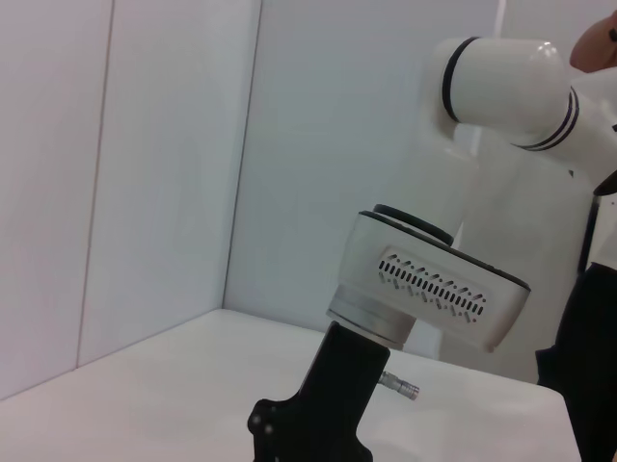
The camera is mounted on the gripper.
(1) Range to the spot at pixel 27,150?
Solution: about 57.4 centimeters
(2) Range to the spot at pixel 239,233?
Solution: about 105.4 centimeters
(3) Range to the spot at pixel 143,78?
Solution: about 72.5 centimeters
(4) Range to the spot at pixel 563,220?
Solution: about 185.9 centimeters
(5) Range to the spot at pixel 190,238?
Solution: about 92.0 centimeters
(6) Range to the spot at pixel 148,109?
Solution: about 74.8 centimeters
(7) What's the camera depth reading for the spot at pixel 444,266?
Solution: about 39.5 centimeters
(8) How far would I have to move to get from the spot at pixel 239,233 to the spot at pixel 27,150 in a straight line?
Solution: about 51.0 centimeters
